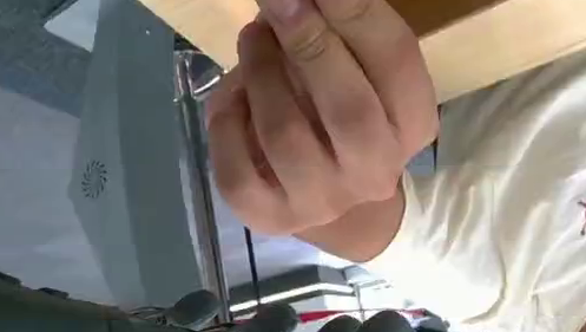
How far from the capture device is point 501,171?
0.682m

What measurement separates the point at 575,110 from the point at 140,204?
840 millimetres

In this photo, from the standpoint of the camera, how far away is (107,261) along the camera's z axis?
1.078 metres

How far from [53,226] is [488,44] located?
277.9cm

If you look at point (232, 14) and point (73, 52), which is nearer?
point (232, 14)

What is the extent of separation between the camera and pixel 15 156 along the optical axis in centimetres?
201.6

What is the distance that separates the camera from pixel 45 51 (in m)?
1.496

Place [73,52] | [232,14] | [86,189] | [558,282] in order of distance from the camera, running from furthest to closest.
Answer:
[73,52], [86,189], [558,282], [232,14]

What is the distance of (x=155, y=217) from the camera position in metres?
1.137

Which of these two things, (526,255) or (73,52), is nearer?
(526,255)

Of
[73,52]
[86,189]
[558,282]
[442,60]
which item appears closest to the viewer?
[442,60]

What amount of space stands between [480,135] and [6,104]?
158.0 centimetres

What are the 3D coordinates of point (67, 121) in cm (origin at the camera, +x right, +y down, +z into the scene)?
(-83.7, -16.6, 186.1)

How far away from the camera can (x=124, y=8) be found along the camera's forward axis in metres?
1.287

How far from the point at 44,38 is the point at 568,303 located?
1.430 meters

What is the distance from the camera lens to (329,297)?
529.0 cm

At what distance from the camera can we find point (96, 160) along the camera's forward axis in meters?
1.178

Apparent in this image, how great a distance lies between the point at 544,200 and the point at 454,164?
4.66 inches

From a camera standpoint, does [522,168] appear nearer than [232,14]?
No

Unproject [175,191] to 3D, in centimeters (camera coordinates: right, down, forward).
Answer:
(-28.9, 6.4, 123.2)

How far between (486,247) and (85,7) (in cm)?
115.8

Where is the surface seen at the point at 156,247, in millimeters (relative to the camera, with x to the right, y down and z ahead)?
(-303, 180, 1101)

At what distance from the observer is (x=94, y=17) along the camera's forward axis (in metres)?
1.373
